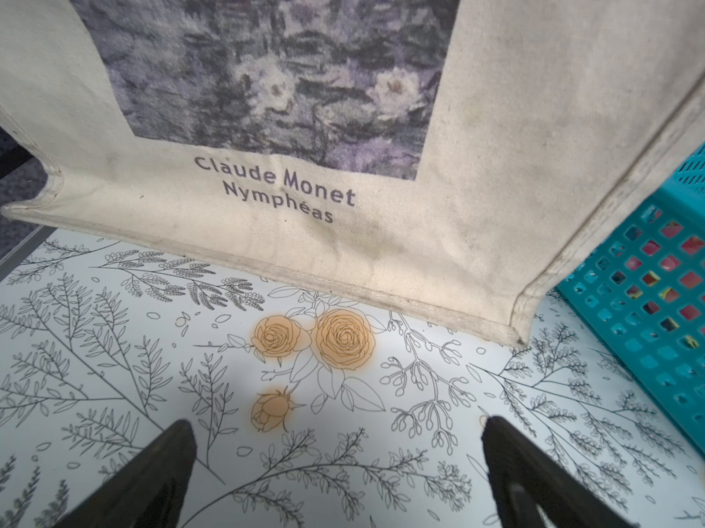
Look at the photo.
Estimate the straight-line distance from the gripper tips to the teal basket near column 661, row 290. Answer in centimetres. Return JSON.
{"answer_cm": 20.7}
